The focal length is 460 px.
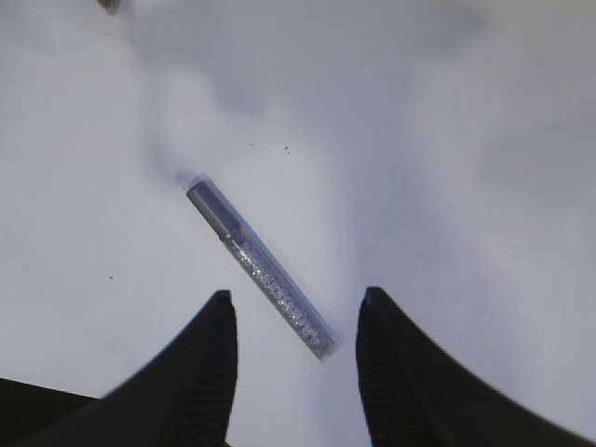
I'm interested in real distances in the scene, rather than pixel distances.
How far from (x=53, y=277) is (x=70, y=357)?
0.051 meters

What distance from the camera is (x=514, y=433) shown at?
0.200 feet

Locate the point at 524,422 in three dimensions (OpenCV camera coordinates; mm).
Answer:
(31, 30, 64)

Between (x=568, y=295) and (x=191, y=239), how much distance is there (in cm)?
23.1

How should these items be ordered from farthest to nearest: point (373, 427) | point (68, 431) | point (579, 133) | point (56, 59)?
point (579, 133)
point (56, 59)
point (373, 427)
point (68, 431)

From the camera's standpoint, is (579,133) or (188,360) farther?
(579,133)

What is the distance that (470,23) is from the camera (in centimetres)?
23.6

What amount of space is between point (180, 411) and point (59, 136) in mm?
208

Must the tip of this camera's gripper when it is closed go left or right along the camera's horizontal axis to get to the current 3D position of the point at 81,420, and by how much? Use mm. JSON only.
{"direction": "left", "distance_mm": 30}

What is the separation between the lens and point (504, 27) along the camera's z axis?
238 millimetres

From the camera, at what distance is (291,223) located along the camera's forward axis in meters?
0.258

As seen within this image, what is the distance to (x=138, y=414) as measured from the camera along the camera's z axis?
0.067 meters

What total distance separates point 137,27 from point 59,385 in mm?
210

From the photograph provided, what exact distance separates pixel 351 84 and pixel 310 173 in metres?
0.052

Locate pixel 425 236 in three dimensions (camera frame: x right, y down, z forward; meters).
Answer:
(0.073, 0.017, 0.266)

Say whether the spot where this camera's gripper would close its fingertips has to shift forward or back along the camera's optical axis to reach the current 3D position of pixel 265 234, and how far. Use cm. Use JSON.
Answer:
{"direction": "forward", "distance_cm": 13.7}

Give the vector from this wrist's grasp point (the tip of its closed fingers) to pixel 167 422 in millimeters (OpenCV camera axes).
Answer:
(-18, 5, -56)

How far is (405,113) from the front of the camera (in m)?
0.246

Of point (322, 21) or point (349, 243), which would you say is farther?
point (349, 243)

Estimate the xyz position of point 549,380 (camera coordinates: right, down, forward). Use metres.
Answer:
(0.163, 0.114, 0.301)

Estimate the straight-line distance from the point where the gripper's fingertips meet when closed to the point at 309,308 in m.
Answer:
0.151

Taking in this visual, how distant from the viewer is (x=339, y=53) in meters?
0.235

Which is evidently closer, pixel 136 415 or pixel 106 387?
pixel 136 415

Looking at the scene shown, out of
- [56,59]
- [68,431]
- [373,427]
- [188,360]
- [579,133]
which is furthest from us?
[579,133]

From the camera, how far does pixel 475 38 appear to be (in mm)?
238

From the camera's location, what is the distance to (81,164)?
24.0 cm

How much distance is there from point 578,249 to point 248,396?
0.220 metres
